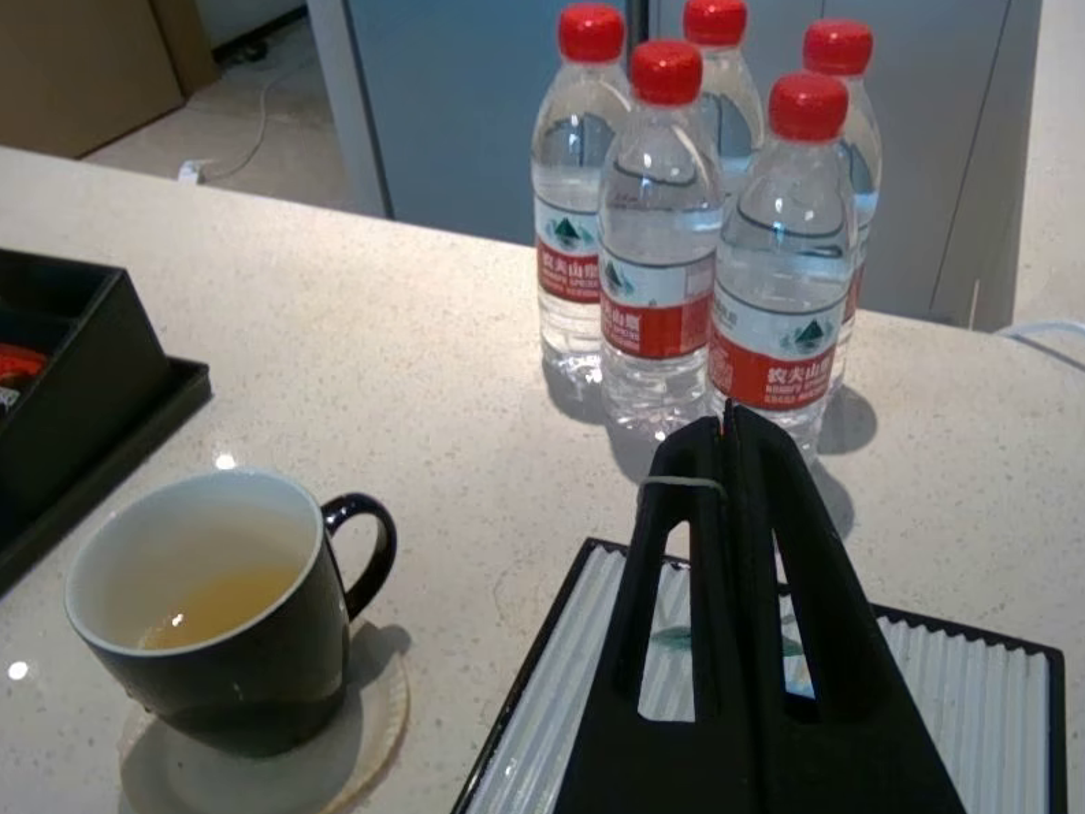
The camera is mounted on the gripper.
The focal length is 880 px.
* **the cup grasp width (cm):** 10
* **depth of the cup (cm):** 36
